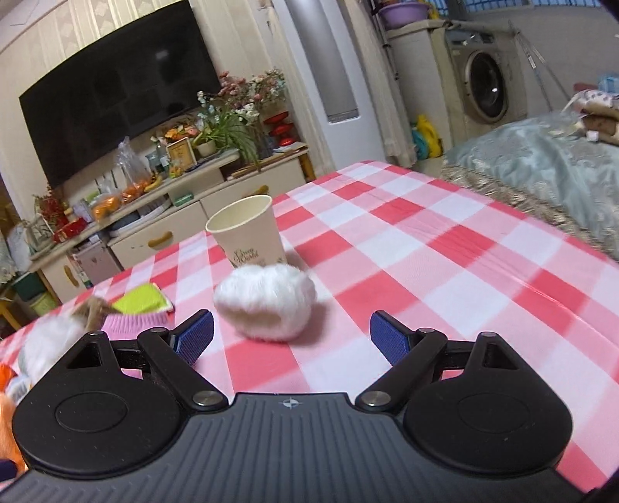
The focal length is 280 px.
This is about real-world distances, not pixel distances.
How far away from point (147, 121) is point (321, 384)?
5.109 ft

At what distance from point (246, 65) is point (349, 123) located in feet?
2.267

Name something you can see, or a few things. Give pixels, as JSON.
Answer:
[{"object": "lime cloth", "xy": [143, 304]}, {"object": "grey-blue cushion", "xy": [542, 170]}, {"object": "paper cup", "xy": [248, 232]}]

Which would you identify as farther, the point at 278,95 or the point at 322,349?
the point at 278,95

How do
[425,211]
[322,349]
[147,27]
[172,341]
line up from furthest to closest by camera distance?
[147,27], [425,211], [322,349], [172,341]

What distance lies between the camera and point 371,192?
0.409 metres

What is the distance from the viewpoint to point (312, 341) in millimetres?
212

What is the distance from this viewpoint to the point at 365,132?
1.271 meters

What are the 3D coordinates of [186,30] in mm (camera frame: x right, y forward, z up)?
(-572, 1152, 1149)

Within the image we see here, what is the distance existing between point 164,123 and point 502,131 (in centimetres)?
151.5

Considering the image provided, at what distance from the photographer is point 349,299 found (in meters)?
0.239

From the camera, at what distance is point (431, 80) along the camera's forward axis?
127.2 centimetres

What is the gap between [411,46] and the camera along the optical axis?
1.247 m

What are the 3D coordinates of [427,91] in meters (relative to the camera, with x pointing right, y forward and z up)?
(0.763, 1.350, 0.872)

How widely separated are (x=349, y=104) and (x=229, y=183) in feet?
2.218

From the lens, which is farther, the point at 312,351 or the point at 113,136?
the point at 113,136

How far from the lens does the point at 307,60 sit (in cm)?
114.9

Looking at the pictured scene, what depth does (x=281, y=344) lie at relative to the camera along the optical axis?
0.219 metres
